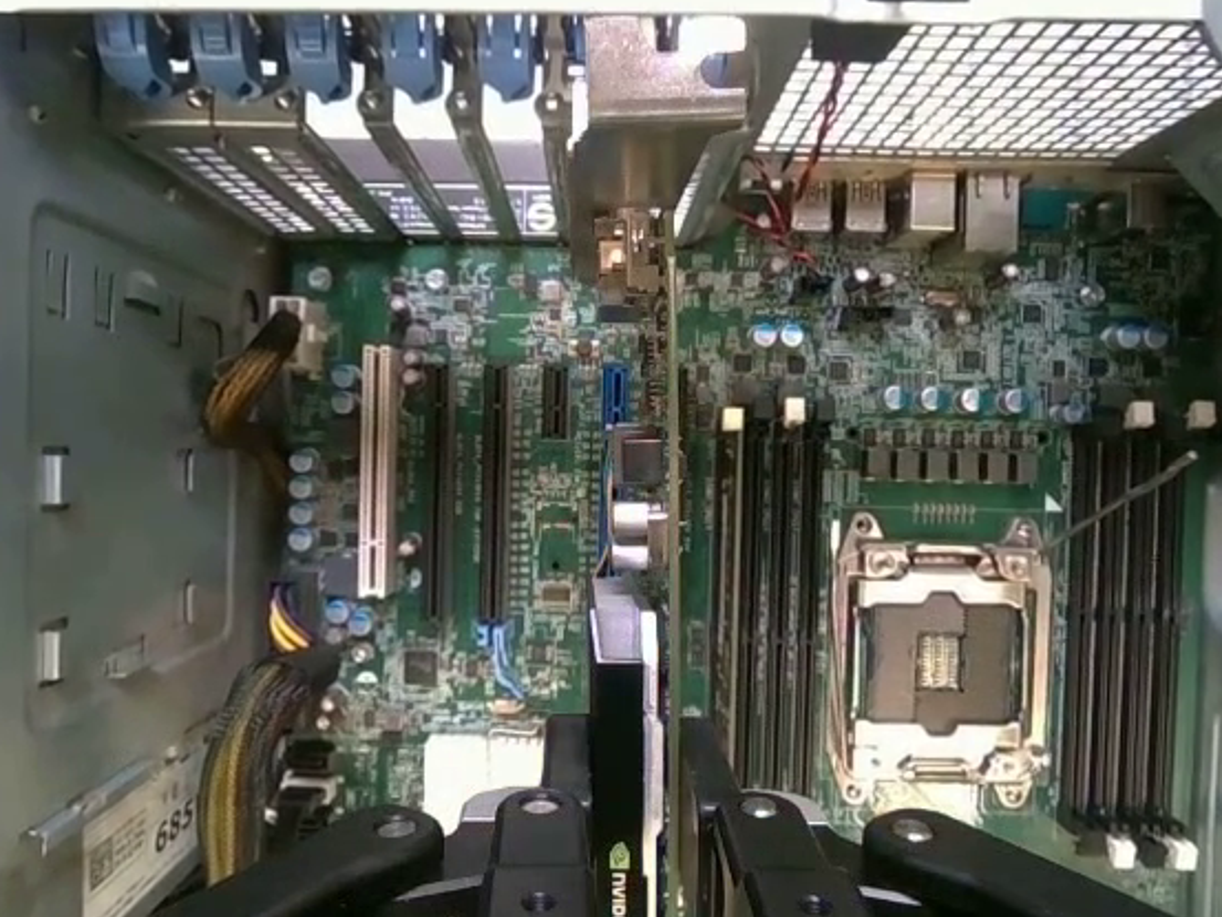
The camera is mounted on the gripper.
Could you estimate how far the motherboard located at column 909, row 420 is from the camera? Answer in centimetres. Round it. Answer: 30 cm.
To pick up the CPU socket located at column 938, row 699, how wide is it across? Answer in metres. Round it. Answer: 0.07 m.
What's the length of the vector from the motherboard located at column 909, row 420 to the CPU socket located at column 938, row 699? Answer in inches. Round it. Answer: 4 in.
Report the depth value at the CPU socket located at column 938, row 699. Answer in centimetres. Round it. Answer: 30 cm.
